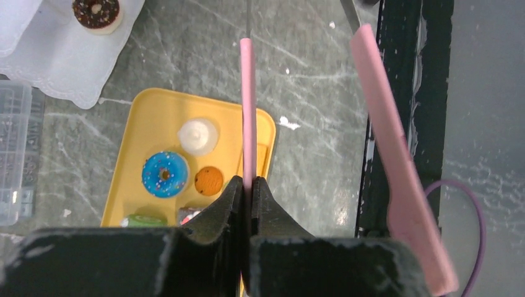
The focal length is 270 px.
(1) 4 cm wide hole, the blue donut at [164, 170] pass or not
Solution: nope
